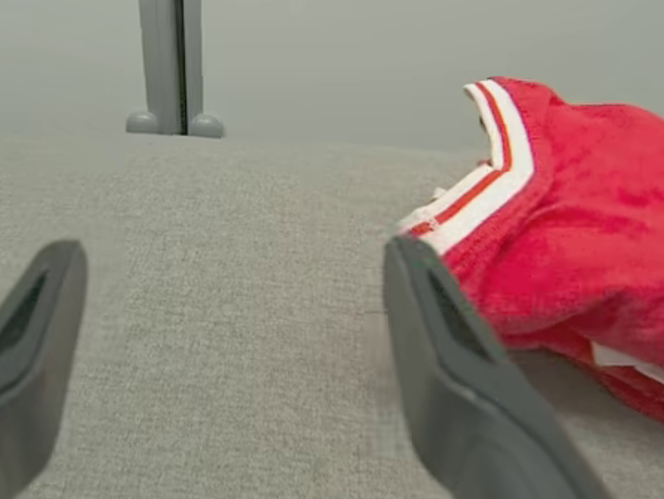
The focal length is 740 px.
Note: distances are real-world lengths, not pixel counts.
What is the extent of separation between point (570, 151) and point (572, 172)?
19 mm

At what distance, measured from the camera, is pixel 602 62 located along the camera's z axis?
2.525 feet

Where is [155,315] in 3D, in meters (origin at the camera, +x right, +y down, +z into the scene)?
(-0.072, 0.027, 0.297)

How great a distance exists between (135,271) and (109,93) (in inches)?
20.48

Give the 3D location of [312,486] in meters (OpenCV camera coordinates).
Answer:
(-0.007, 0.074, 0.238)

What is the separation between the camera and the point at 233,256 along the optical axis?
1.113ft

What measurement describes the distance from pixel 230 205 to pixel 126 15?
1.473ft

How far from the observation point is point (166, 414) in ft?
0.837

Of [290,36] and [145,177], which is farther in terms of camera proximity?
[290,36]

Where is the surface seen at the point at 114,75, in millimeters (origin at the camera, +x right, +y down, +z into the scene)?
(-237, -190, 774)

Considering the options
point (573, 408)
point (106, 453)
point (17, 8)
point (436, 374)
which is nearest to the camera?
point (436, 374)

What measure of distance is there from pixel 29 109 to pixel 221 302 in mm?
594

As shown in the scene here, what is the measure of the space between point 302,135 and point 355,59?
4.07 inches

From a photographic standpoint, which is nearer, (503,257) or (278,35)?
(503,257)

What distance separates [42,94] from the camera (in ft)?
2.569

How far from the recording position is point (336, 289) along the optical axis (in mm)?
325

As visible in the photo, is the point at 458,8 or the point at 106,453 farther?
the point at 458,8

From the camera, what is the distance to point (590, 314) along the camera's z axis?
0.821 feet

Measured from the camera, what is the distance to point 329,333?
0.983 ft

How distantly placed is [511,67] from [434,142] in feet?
0.360

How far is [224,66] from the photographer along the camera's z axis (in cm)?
77.3

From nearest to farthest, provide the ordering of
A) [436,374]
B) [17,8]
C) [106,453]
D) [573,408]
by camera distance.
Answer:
[436,374] < [106,453] < [573,408] < [17,8]

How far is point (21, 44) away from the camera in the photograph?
0.753 m
